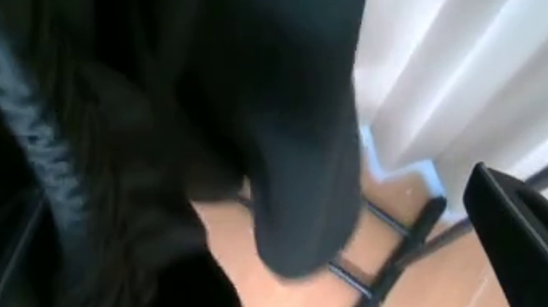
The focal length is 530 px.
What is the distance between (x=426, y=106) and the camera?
983mm

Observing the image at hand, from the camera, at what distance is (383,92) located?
3.653 feet

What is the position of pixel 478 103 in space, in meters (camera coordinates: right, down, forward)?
(0.366, -0.087, 0.994)

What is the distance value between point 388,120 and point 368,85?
3.61 inches

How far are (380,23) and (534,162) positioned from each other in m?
0.356

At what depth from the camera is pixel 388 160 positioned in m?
1.203

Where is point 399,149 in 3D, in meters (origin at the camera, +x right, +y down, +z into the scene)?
(0.262, -0.006, 1.137)

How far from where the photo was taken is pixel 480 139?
105.0 cm

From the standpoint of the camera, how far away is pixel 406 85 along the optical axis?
3.402 ft

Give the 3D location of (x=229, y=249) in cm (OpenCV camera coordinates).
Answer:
(-9.5, 21.1, 115.3)

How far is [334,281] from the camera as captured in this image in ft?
3.767

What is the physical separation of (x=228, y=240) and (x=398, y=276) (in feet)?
1.222

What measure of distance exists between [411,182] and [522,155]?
34.9 cm

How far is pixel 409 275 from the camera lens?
1176 mm

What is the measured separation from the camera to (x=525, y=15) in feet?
2.507

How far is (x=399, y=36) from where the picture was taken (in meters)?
0.954
